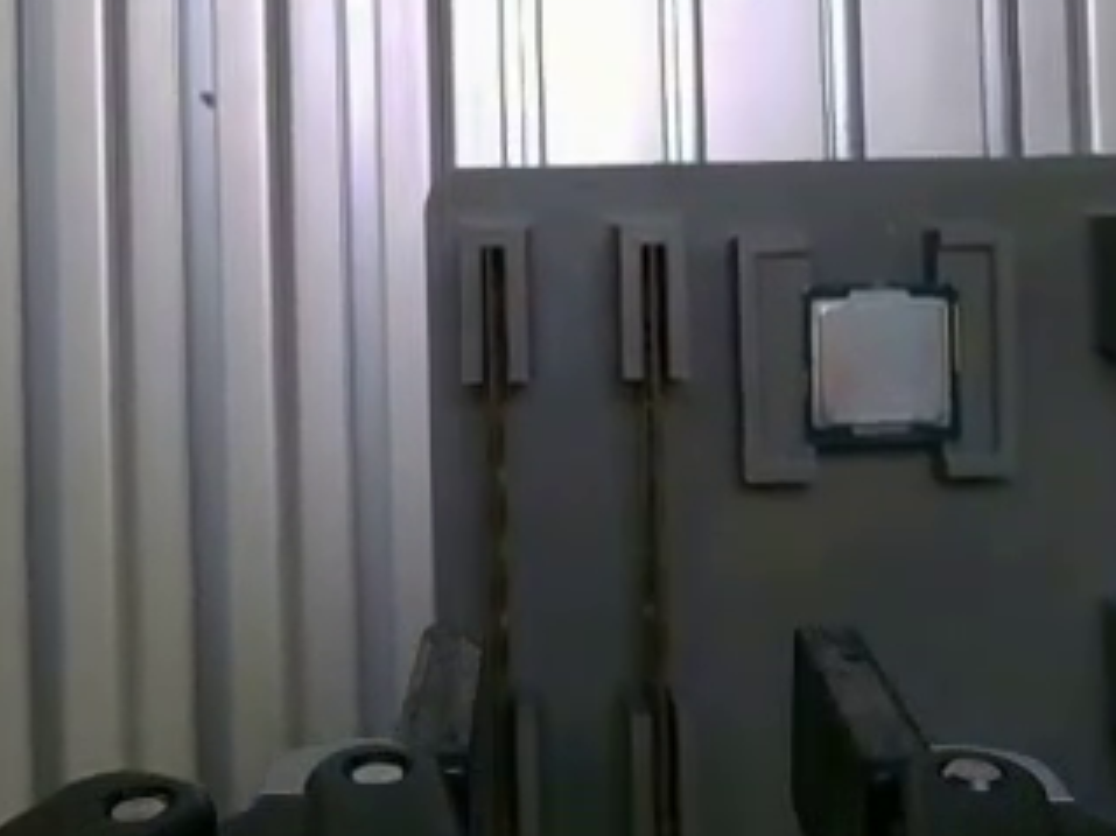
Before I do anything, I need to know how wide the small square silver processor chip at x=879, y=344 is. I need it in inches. 1.3
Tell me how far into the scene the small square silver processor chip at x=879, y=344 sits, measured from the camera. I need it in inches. 12.6
